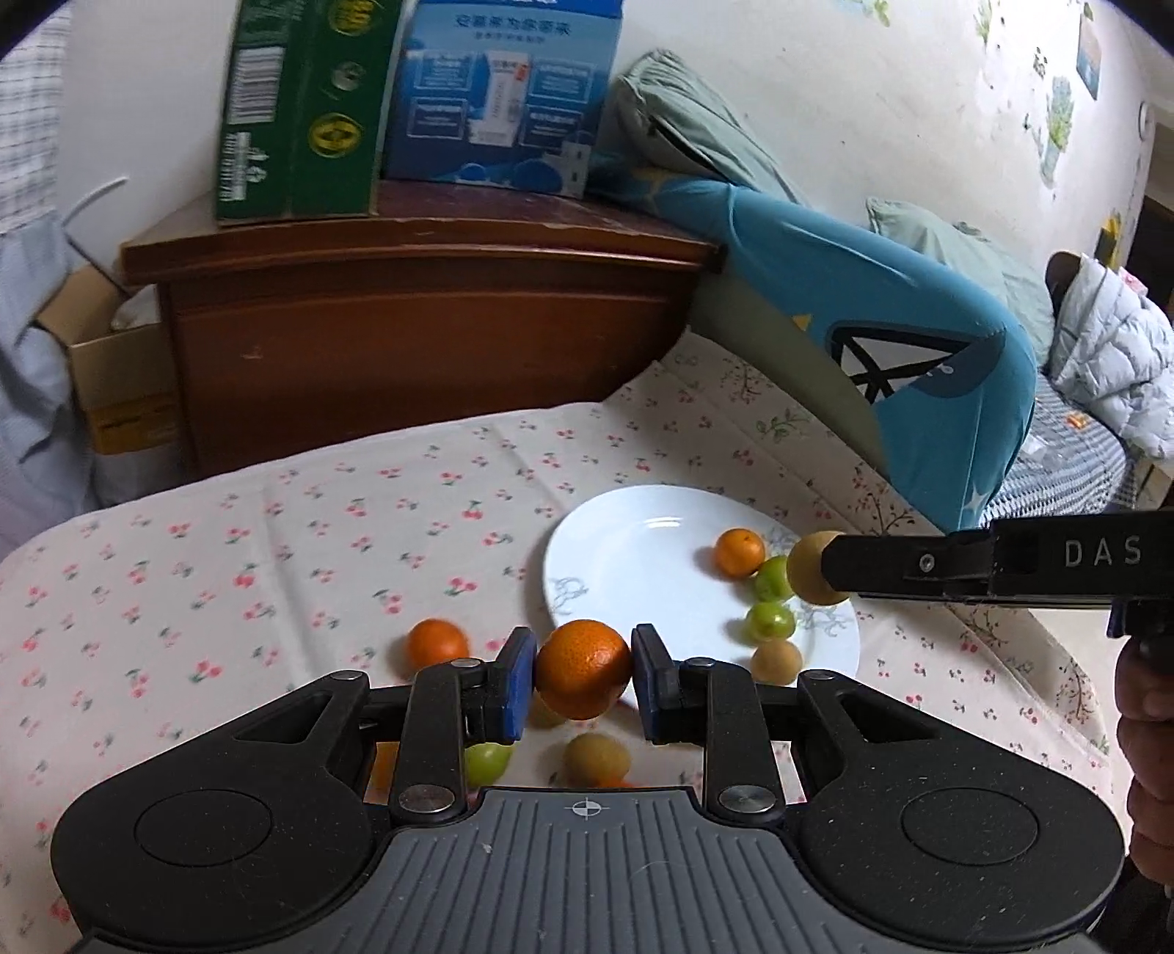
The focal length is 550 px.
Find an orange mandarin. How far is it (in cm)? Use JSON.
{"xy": [583, 668], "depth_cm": 13.3}
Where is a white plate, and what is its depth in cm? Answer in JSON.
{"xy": [622, 558], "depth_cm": 35.0}
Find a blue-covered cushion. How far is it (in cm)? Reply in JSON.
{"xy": [895, 345], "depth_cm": 33.0}
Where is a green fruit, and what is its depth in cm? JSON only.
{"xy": [487, 760], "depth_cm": 21.3}
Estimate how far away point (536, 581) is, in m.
0.33
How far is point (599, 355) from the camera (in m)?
0.49
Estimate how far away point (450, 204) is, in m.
0.40
